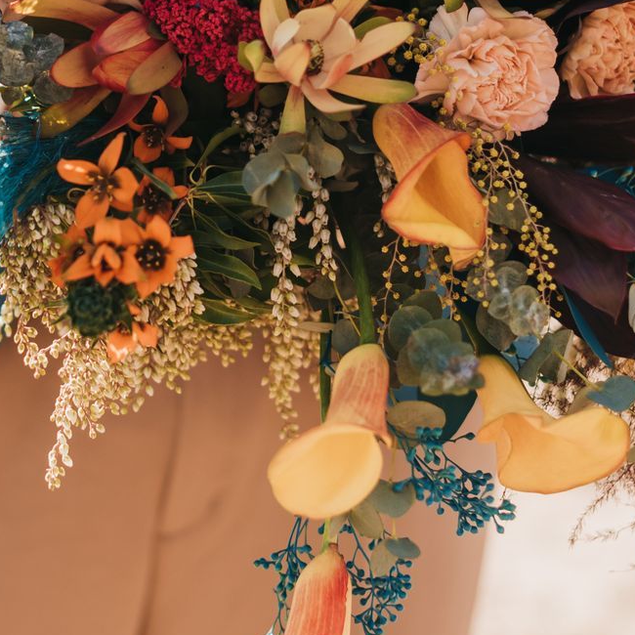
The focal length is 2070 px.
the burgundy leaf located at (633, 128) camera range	79.5 cm
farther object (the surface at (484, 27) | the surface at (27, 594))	The surface at (27, 594)
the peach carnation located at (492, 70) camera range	75.8 cm
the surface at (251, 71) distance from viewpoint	76.9 cm
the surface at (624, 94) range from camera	80.2 cm
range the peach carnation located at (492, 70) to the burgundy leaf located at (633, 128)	7.3 cm
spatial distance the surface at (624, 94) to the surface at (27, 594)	37.8 cm
